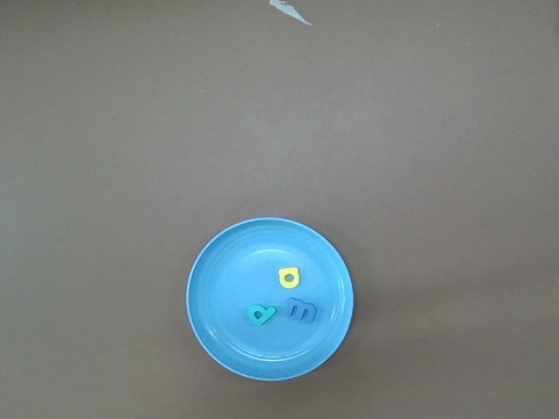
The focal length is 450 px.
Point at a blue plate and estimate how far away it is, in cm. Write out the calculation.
Position in the image: (269, 319)
Edges: (187, 299), (352, 299)
Apparent span = 352 - 187 = 165 px
Real span ~ 19.6 cm
Distance from the camera = focal length * real span / apparent span = 450 * 19.6 / 165 = 53.5 cm
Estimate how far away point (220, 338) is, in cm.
55.2
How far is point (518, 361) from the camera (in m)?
0.57
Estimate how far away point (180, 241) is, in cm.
54.8
